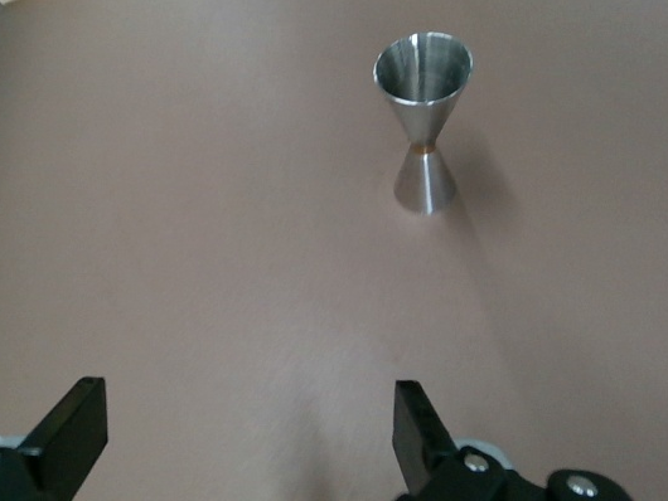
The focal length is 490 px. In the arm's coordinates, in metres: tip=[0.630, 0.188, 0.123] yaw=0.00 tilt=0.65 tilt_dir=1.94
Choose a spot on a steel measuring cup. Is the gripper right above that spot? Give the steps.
Steel measuring cup: at (424, 120)
Spot straight below the gripper: (329, 421)
Error right in the picture ~ 0.076 m
Error up in the picture ~ 0.143 m
Picture right, in the arm's axes = (cos(yaw), sin(yaw)) = (cos(0.00), sin(0.00)) = (1.000, 0.000)
Picture up, in the arm's axes = (-sin(yaw), cos(yaw)) = (0.000, 1.000)
Move = error right * picture right + error up * picture up = 0.076 * (1.000, 0.000) + 0.143 * (0.000, 1.000) = (0.076, 0.143) m
New position = tip + move = (0.630, 0.188) + (0.076, 0.143) = (0.706, 0.331) m
Distance to move = sqrt(0.076**2 + 0.143**2) = 0.162 m
Lined up (within 0.02 m)? 0.162 >= 0.02, so no
